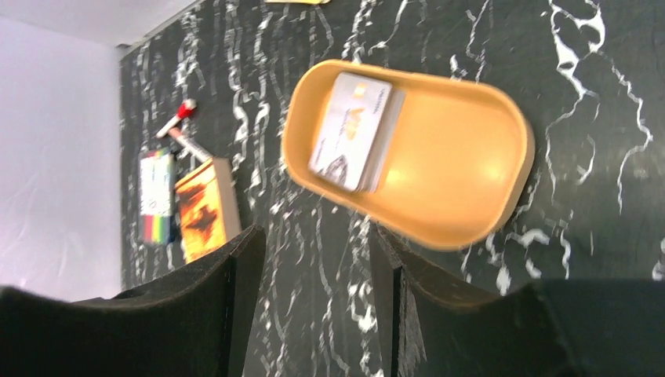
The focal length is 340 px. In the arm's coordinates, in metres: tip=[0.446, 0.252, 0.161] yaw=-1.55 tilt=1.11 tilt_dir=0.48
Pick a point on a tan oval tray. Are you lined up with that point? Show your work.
Tan oval tray: at (444, 198)
Where the gripper would land, going straight down: (437, 224)
Error right in the image ≈ 0.004 m
Error up in the image ≈ 0.019 m
Image right, in the arm's axes = (cos(yaw), sin(yaw)) = (cos(-1.55), sin(-1.55)) = (0.021, -1.000)
Image up, in the arm's axes = (-sin(yaw), cos(yaw)) = (1.000, 0.021)
Move = error right * image right + error up * image up = 0.004 * (0.021, -1.000) + 0.019 * (1.000, 0.021) = (0.019, -0.004) m
Goal = tip + move = (0.446, 0.252) + (0.019, -0.004) = (0.465, 0.248) m
Distance to move = sqrt(0.019^2 + (-0.004)^2) = 0.019 m
Lined up (within 0.02 m)? 0.019 < 0.02, so yes
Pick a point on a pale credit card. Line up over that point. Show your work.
Pale credit card: at (361, 93)
Where the gripper would land, going straight down: (437, 224)
Error right in the image ≈ -0.051 m
Error up in the image ≈ 0.102 m
Image right, in the arm's axes = (cos(yaw), sin(yaw)) = (cos(-1.55), sin(-1.55)) = (0.021, -1.000)
Image up, in the arm's axes = (-sin(yaw), cos(yaw)) = (1.000, 0.021)
Move = error right * image right + error up * image up = -0.051 * (0.021, -1.000) + 0.102 * (1.000, 0.021) = (0.101, 0.053) m
Goal = tip + move = (0.446, 0.252) + (0.101, 0.053) = (0.547, 0.305) m
Distance to move = sqrt(0.101^2 + 0.053^2) = 0.114 m
Lined up before moving (within 0.02 m)? 0.114 >= 0.02, so no
